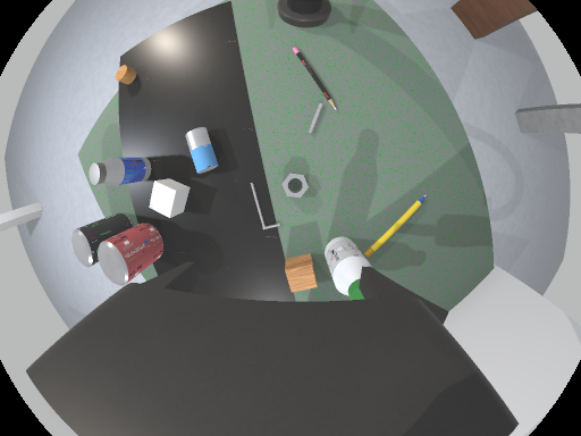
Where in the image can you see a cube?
(169, 196)

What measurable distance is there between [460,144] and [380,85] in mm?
190

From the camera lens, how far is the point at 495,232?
107.2 centimetres

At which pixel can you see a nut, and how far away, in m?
(299, 193), 0.276 m

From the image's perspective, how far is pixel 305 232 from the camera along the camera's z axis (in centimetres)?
30.7

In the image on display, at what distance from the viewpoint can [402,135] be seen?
0.267 m

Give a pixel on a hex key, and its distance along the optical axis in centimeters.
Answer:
[259,210], 29.5 centimeters

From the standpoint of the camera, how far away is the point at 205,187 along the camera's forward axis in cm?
29.1

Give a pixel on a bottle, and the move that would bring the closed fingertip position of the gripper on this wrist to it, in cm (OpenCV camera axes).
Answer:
(345,266), offset (7.3, 2.1, 11.0)

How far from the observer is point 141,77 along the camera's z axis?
238 mm

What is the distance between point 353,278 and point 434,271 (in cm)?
25.4

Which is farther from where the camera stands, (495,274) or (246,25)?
(495,274)

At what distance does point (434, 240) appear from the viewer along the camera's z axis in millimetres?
310

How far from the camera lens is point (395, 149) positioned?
0.273m

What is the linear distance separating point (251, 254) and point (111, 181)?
24.7cm

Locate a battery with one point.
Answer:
(201, 150)

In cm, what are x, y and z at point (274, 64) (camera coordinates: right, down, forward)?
(-2.5, -23.4, 24.3)

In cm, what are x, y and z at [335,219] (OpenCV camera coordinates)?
(6.8, 0.3, 30.2)

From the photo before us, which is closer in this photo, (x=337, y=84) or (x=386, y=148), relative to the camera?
(x=337, y=84)

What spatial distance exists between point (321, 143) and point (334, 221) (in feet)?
0.390

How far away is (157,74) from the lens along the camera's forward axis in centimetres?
23.9

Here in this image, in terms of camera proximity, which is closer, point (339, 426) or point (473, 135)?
point (339, 426)

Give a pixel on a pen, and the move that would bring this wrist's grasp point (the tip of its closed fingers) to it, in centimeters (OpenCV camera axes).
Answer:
(394,227), offset (17.6, -2.0, 17.8)
